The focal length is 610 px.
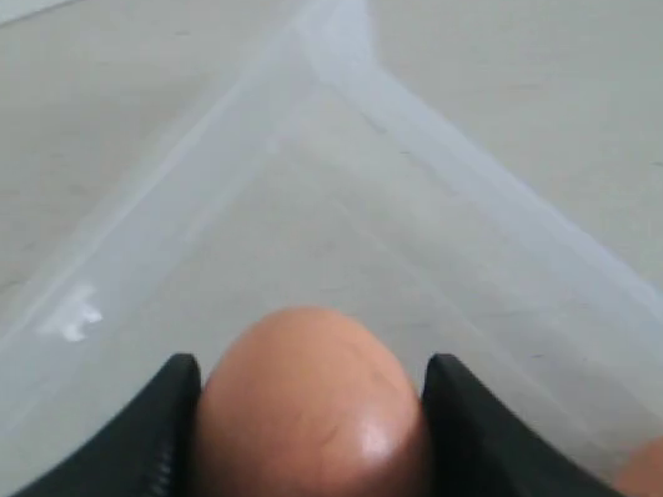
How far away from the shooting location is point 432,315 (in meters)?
0.265

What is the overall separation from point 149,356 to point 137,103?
125 millimetres

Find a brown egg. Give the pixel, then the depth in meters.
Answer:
[310,441], 0.088 meters

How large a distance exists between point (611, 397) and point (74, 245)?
247mm

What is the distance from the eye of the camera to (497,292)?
0.261m

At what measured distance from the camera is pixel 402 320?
0.876ft

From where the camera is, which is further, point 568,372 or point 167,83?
point 167,83

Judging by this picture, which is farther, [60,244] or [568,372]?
[60,244]

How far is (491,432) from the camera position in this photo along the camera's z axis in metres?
0.089

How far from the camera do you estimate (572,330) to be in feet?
0.833

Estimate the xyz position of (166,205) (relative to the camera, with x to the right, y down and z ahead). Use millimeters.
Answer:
(-79, -21, 293)

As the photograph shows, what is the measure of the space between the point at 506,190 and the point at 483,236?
2.2 centimetres

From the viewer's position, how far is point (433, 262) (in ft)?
0.879

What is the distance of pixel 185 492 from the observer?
10.3 cm

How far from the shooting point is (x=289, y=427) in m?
0.089

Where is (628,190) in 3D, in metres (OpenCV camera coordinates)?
(0.122, -0.024, 0.258)

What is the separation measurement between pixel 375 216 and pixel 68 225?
151 millimetres
